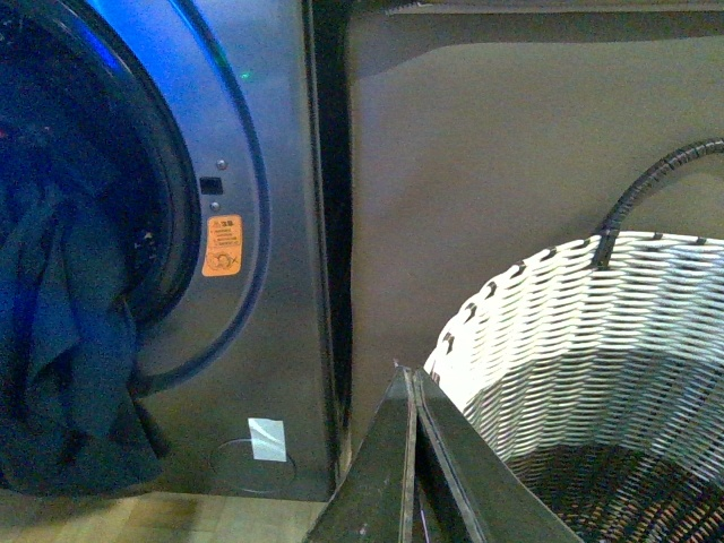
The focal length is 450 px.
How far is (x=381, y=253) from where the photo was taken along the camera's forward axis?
0.414 metres

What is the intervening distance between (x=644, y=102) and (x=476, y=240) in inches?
6.30

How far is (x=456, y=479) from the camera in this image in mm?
68

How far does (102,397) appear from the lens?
49.9 cm

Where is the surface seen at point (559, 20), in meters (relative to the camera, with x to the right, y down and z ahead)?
(0.138, -0.179, 0.311)

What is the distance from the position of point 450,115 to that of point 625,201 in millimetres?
155

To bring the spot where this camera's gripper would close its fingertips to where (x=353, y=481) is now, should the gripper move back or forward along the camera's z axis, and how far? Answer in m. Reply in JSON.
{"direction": "back", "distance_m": 0.034}

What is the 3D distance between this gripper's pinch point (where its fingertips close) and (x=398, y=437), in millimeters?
25

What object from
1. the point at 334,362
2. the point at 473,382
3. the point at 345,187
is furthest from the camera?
the point at 334,362

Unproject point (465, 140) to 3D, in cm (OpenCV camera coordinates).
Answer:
(8.1, -10.7, 35.4)

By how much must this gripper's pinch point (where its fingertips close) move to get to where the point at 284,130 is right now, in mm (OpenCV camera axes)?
(-67, -134, 242)

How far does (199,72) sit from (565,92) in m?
0.270

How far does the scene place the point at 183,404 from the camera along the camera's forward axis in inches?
20.03

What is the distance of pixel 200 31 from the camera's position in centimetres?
31.2

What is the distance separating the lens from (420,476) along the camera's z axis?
8.8 cm

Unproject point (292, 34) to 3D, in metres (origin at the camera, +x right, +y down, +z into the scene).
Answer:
(-0.048, -0.167, 0.308)

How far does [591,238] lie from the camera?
360mm

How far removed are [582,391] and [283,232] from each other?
34.3 cm

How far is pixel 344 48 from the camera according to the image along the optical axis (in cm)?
33.3

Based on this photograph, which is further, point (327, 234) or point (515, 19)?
point (327, 234)

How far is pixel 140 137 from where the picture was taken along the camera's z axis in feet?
1.187

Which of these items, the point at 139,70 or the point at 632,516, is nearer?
the point at 139,70

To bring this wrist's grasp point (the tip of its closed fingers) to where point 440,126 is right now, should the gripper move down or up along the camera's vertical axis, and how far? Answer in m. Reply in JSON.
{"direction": "up", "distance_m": 0.140}

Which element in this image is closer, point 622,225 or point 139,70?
point 139,70

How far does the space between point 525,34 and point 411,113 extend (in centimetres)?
9.5

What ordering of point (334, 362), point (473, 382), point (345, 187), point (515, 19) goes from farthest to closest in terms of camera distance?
point (334, 362), point (345, 187), point (473, 382), point (515, 19)

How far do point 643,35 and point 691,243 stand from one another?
0.173 meters
